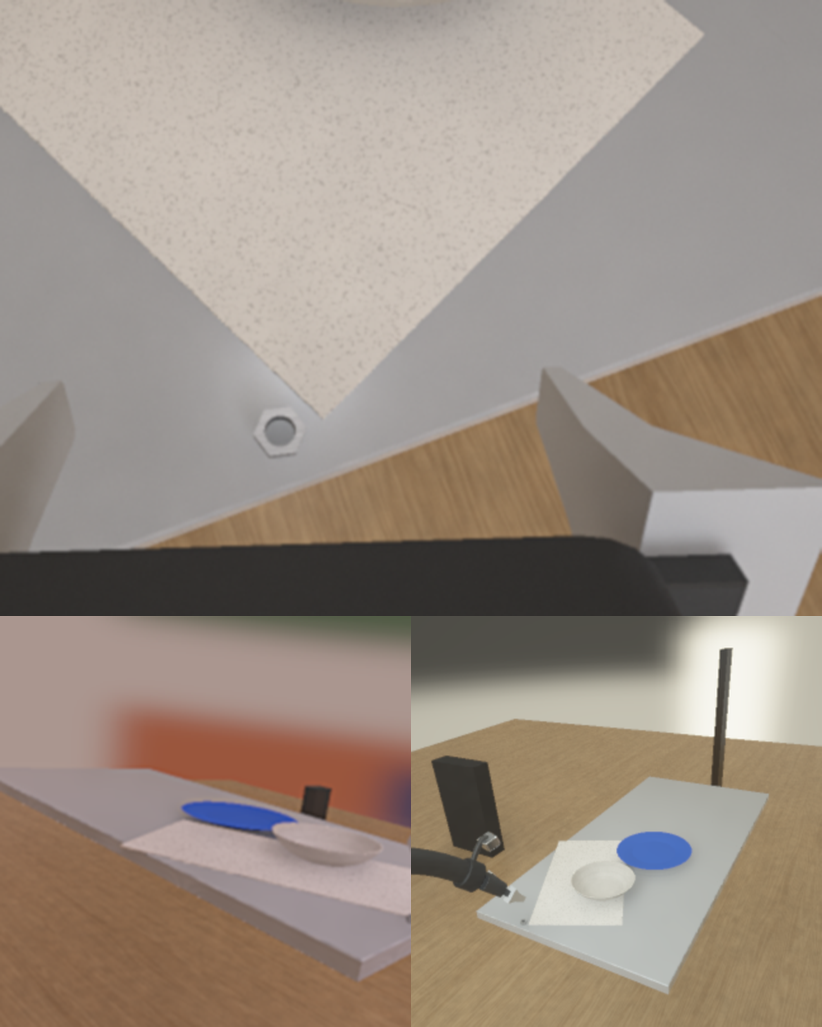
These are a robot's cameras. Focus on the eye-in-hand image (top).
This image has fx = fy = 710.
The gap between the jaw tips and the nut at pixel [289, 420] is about 0.10 metres.
